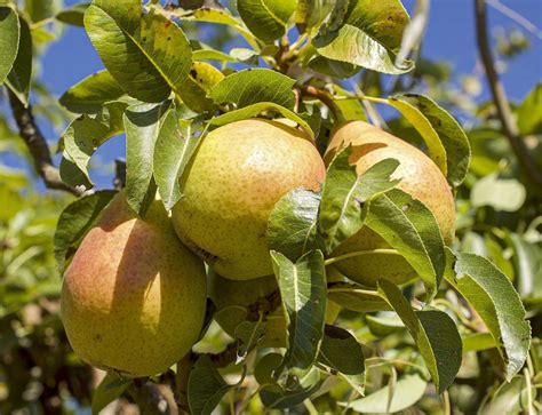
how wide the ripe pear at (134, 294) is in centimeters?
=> 7.0 centimeters
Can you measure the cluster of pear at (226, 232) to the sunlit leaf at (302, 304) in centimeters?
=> 7.3 centimeters
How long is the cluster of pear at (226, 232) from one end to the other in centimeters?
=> 19.1 centimeters
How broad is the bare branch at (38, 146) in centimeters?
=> 1.3 centimeters
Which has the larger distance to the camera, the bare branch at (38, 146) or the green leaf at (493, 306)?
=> The bare branch
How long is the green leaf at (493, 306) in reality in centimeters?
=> 6.7 centimeters
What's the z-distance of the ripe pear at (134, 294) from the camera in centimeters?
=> 61.2 centimeters
